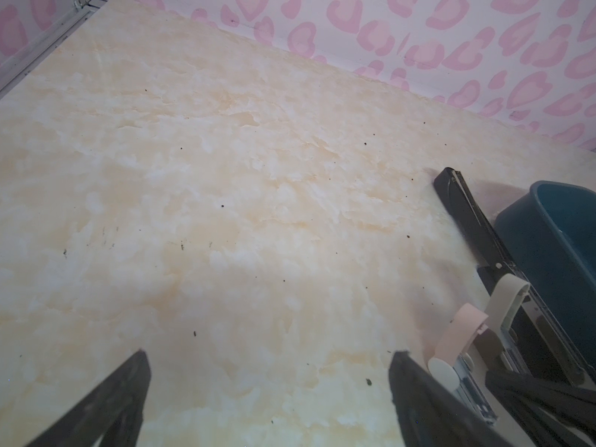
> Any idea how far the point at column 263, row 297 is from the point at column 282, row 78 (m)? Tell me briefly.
Estimated: 0.357 m.
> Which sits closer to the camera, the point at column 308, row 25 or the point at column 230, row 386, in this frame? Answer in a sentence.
The point at column 230, row 386 is closer.
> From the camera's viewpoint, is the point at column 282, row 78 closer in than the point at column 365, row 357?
no
